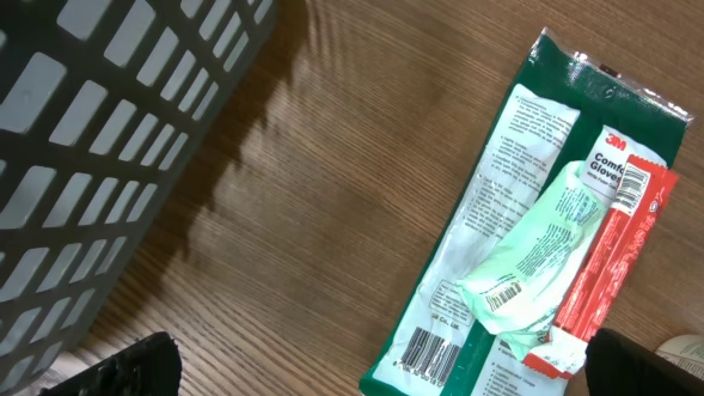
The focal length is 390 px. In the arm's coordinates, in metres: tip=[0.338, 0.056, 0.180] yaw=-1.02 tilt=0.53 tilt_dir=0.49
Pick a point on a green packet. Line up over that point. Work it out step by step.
Green packet: pixel (447, 378)
Going straight down, the gripper lands at: (373, 281)
Error right in the image ≈ 0.053 m
Error up in the image ≈ -0.065 m
Image right, in the arm's axes = (cos(yaw), sin(yaw)) = (cos(-1.02), sin(-1.02)) = (0.523, -0.852)
Image up, in the arm's axes = (-sin(yaw), cos(yaw)) = (0.852, 0.523)
Move = error right * image right + error up * image up = 0.053 * (0.523, -0.852) + (-0.065) * (0.852, 0.523) = (-0.028, -0.079) m
New position = tip + move = (0.338, 0.056) + (-0.028, -0.079) = (0.310, -0.023) m
Length of the move = sqrt((-0.028)^2 + (-0.079)^2) = 0.084 m
Already lined up (within 0.02 m)? 0.084 >= 0.02, so no
